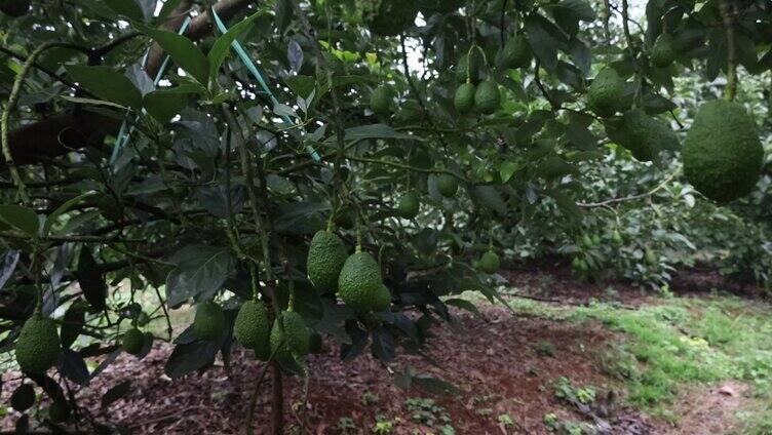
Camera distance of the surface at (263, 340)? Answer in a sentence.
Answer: That's 743 millimeters.
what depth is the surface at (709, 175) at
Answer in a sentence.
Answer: That's 712 millimeters.
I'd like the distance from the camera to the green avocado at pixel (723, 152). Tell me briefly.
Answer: 703 millimeters from the camera.
